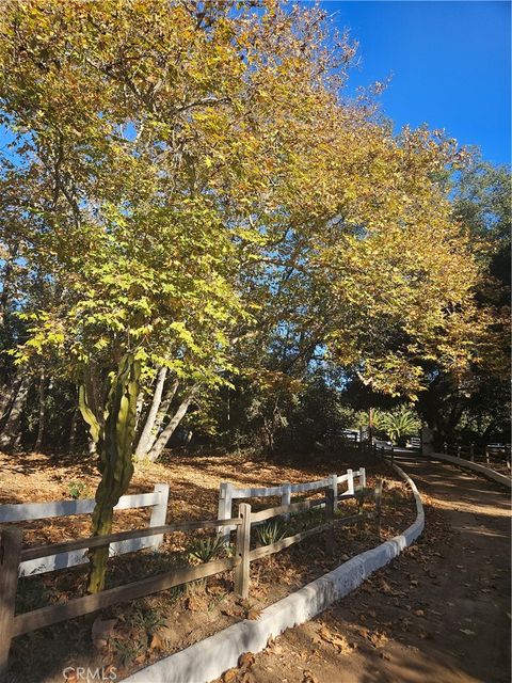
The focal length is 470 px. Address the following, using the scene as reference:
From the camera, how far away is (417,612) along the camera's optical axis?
18.4 ft

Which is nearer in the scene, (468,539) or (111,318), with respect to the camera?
(111,318)

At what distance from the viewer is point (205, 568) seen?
4.28 meters

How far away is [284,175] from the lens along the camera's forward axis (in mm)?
12055

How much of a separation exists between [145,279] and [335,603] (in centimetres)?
587

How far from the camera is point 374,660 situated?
14.3ft

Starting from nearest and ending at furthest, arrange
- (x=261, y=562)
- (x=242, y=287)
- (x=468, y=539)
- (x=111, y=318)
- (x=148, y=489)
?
(x=261, y=562), (x=111, y=318), (x=468, y=539), (x=148, y=489), (x=242, y=287)

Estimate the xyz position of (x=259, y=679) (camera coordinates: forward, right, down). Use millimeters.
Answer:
(3791, 30, 2752)

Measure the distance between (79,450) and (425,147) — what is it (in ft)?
58.0

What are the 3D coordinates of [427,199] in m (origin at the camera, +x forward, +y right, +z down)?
(17.42, 6.41, -5.33)

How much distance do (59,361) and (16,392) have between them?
36.7ft

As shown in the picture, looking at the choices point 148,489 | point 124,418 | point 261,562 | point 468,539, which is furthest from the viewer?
point 148,489

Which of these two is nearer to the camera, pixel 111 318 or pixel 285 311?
pixel 111 318

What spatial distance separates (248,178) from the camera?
34.2 ft

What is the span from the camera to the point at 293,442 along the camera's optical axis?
24.0 metres

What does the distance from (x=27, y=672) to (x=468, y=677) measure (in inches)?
144

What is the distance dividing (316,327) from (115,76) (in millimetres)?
10427

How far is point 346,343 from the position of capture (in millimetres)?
16516

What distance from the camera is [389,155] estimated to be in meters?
14.8

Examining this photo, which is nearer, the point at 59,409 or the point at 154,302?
the point at 154,302

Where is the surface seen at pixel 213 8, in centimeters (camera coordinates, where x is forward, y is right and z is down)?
(976, -88, -699)

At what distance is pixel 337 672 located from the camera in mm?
4062

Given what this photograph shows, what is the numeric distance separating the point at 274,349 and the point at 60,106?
15.3m
